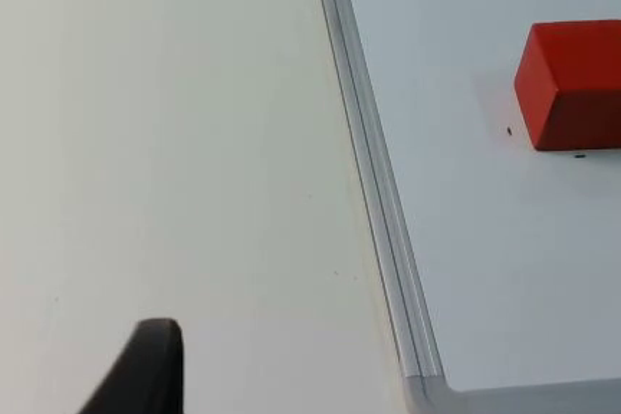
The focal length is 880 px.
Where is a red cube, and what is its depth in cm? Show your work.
Location: (584, 82)
Edges: (585, 20), (585, 150)
Apparent span = 150 - 20 = 130 px
True span ≈ 6.8 cm
Depth = focal length × true span / apparent span = 880 × 6.8 / 130 = 46.0 cm
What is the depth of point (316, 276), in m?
0.439
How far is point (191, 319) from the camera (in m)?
0.425
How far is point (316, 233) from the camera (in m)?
0.455
